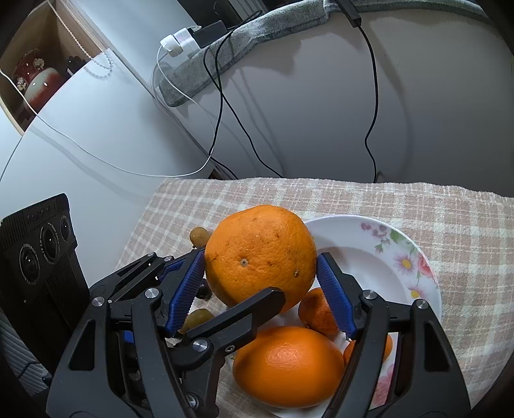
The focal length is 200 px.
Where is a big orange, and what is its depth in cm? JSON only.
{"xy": [261, 247], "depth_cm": 10.3}
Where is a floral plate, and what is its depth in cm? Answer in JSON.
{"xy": [370, 250], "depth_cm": 14.0}
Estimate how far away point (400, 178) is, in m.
0.336
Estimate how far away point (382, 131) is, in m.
0.276
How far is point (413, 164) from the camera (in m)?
0.289
